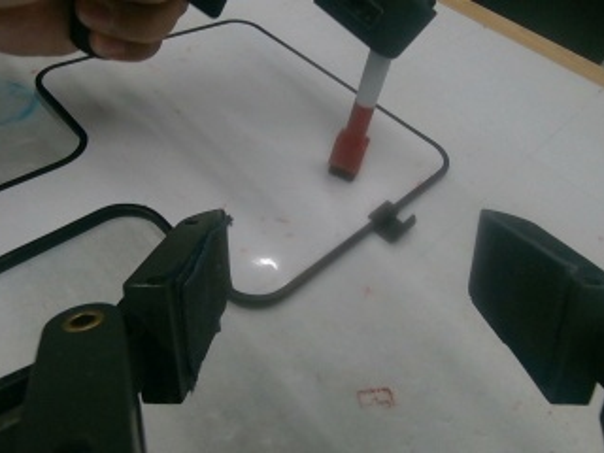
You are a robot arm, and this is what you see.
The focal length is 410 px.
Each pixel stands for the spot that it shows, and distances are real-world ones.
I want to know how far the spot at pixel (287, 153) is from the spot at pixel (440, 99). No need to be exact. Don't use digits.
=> fourteen centimetres
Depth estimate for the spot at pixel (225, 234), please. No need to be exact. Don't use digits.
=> ten centimetres
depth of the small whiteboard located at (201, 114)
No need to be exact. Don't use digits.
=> twenty-four centimetres
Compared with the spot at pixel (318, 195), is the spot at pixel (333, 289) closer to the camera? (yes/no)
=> yes
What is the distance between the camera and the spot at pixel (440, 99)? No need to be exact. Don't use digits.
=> twenty-nine centimetres
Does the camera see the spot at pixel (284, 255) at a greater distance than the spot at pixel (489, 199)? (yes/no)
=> no
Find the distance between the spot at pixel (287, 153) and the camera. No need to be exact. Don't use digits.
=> twenty-three centimetres
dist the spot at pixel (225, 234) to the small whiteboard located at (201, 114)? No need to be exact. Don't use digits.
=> sixteen centimetres
